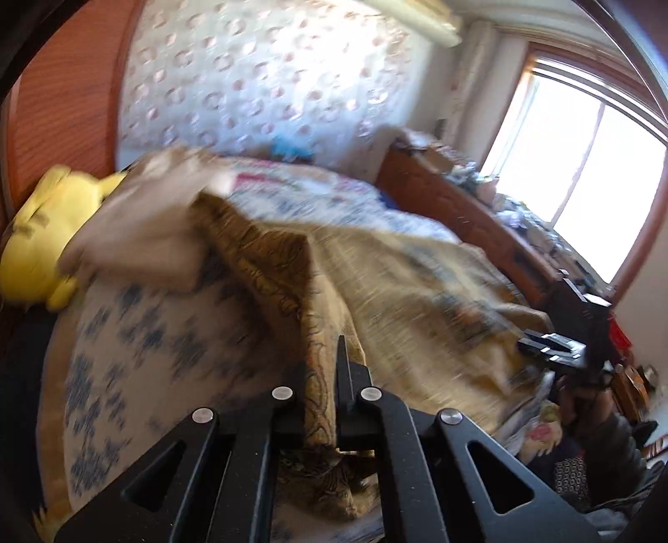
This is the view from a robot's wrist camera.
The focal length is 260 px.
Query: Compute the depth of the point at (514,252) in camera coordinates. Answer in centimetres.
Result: approx. 110.2 cm
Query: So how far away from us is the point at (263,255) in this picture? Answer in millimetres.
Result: approx. 165 mm
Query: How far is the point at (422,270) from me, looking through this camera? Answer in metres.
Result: approx. 0.356 m
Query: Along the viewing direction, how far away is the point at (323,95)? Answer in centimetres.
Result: approx. 154.3 cm
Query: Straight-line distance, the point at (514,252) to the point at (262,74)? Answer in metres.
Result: approx. 1.915 m
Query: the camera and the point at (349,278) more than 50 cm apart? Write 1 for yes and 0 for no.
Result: 0
